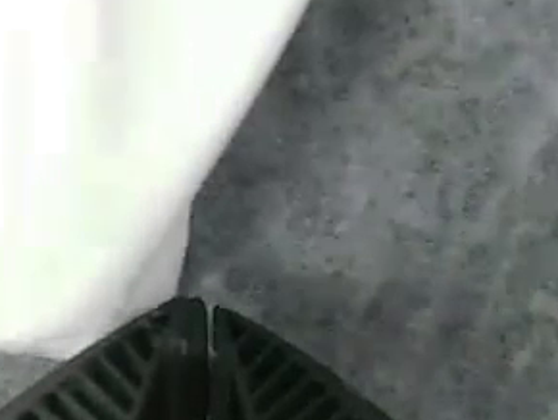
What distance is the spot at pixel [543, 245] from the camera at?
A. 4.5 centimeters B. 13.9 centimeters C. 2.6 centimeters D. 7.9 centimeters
B
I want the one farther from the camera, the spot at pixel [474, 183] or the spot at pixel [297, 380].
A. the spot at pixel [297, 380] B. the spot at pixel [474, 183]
B
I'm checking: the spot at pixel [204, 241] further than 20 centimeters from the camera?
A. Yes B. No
B
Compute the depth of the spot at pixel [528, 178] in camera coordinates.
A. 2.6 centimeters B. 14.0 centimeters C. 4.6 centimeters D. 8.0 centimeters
B
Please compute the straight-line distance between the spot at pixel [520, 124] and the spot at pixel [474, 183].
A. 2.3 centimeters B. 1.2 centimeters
B
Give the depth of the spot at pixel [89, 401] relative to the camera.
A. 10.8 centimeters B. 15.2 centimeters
A
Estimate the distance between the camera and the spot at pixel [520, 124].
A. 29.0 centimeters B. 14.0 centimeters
B
